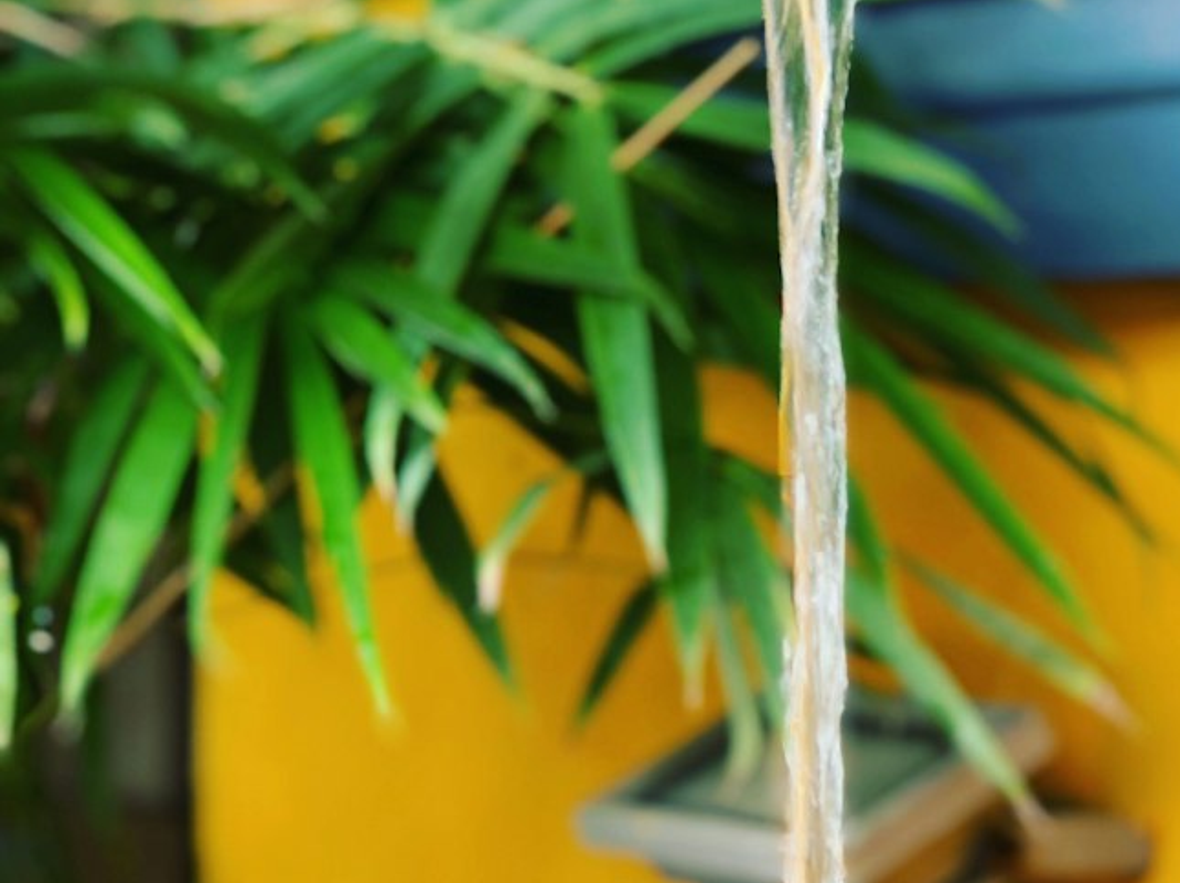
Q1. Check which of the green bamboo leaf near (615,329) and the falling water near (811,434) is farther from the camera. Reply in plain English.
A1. Checking the green bamboo leaf near (615,329) against the falling water near (811,434), the farther from the camera turns out to be the green bamboo leaf.

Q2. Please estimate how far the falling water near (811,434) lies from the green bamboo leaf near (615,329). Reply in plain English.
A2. From the falling water near (811,434) to the green bamboo leaf near (615,329) it is 29 centimeters.

